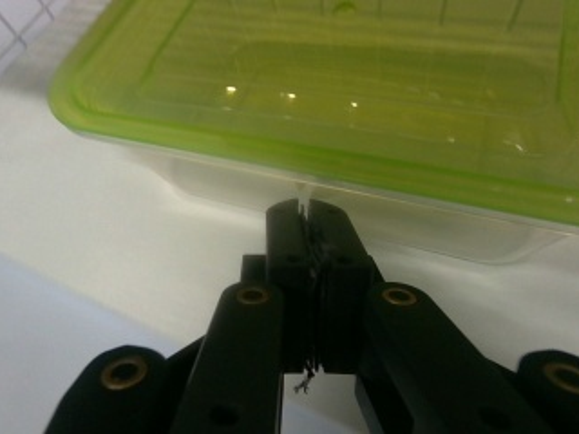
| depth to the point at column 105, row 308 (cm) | 14.3 |
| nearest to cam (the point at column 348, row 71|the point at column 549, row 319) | point at column 549, row 319 |
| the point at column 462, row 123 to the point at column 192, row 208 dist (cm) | 10.2 |
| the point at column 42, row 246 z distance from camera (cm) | 14.5 |
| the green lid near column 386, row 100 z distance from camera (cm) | 16.0 |
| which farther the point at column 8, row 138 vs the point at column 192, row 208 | point at column 8, row 138 |
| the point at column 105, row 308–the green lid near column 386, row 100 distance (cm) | 13.6 |
